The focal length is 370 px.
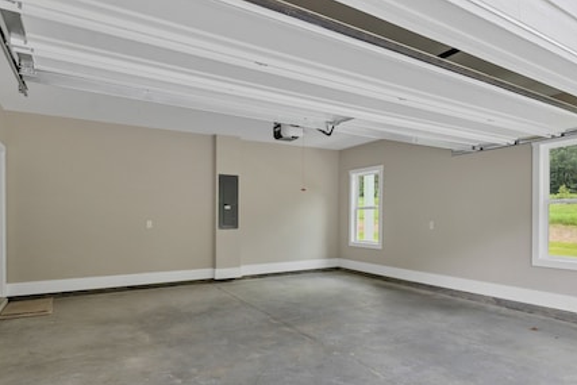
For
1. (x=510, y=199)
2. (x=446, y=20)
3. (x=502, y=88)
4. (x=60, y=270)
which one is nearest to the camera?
(x=446, y=20)

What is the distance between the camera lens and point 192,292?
19.6 feet

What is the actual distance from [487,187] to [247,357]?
13.1 ft

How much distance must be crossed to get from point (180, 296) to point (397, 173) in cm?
430

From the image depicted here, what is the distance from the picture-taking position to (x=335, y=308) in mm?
4823

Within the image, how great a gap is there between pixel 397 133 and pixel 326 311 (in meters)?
2.46

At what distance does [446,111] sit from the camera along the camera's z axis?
10.5ft

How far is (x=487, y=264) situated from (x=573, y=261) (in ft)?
3.57

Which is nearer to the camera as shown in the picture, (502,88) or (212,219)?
(502,88)

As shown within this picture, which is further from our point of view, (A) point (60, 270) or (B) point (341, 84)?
(A) point (60, 270)

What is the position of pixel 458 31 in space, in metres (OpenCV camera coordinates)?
(0.71, -0.66, 1.51)

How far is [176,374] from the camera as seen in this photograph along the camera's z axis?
2.92 meters

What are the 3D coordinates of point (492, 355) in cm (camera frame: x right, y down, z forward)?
(188, 150, 308)

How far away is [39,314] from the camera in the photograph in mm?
4794

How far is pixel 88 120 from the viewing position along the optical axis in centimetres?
624

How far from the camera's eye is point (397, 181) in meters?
6.67

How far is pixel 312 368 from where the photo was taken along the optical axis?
2940 millimetres

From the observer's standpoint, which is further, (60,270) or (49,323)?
(60,270)

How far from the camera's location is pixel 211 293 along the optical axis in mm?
5871

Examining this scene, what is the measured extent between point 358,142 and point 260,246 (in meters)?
2.92

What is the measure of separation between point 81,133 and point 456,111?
5.60 metres

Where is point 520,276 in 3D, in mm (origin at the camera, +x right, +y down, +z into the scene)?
(3090, 1114, 4506)

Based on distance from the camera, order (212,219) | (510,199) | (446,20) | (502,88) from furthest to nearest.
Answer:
(212,219) > (510,199) > (502,88) > (446,20)
